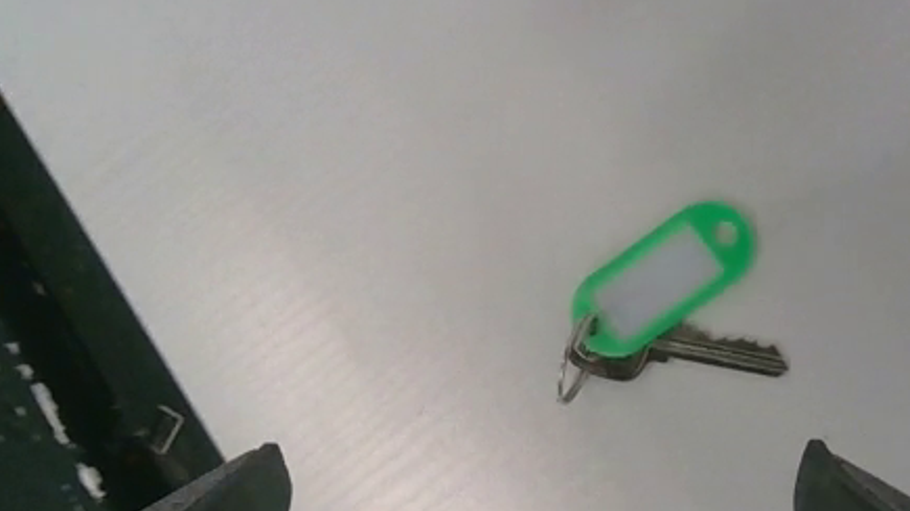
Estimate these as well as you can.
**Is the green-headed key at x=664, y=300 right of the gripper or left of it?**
Measured against the claw, the green-headed key at x=664, y=300 lies right.

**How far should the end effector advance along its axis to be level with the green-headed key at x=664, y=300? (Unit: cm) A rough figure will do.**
Along the tool axis, the green-headed key at x=664, y=300 sits beyond the tool tip by 7 cm.

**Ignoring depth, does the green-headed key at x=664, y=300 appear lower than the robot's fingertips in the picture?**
No.

